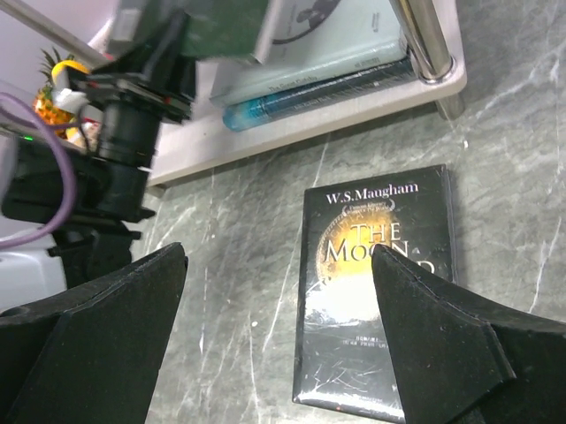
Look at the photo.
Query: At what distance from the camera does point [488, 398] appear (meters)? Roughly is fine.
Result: 0.07 meters
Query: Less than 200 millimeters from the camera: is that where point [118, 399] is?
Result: Yes
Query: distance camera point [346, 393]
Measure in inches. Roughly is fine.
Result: 12 inches
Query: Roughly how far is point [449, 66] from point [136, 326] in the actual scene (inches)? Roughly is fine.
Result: 12 inches
